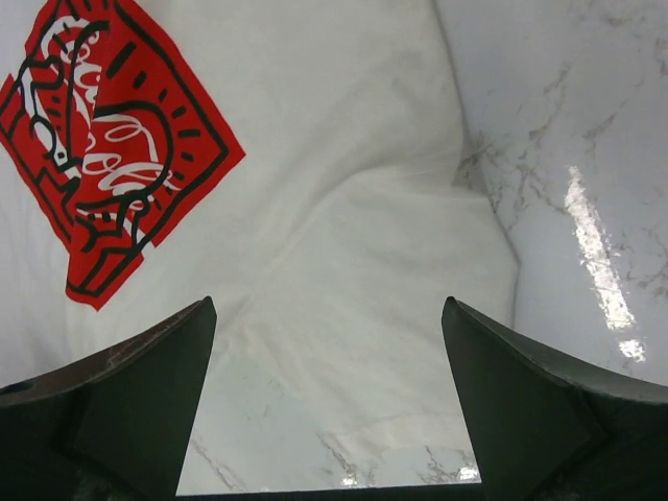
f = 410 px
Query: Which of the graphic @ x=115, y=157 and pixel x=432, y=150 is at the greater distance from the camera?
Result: the graphic @ x=115, y=157
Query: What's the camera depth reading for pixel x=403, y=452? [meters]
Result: around 0.308 metres
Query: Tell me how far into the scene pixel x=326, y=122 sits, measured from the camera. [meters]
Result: around 0.274 metres
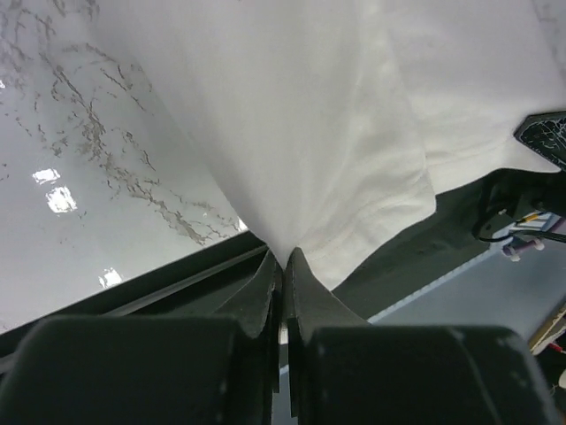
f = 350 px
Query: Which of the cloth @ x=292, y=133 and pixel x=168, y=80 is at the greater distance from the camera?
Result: the cloth @ x=292, y=133
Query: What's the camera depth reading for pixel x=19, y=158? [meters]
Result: around 0.136 metres
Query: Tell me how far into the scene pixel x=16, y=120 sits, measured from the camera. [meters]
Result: around 0.129 metres
